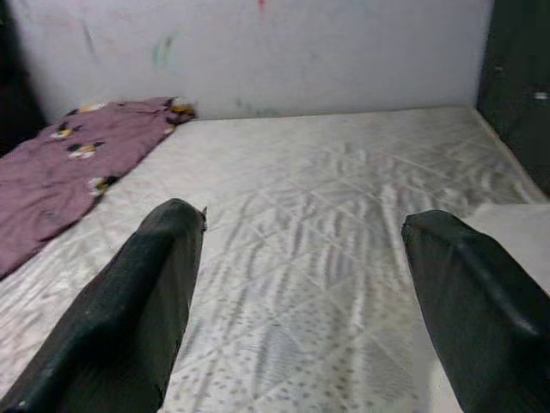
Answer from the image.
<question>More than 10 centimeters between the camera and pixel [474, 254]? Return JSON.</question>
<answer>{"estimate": false}</answer>
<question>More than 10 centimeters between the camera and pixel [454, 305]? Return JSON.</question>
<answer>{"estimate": false}</answer>
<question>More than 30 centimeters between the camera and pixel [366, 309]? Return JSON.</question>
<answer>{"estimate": true}</answer>
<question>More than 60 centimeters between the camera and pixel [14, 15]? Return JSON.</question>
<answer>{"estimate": true}</answer>
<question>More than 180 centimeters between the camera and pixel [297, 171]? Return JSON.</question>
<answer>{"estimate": false}</answer>
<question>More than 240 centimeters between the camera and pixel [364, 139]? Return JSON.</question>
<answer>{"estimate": false}</answer>
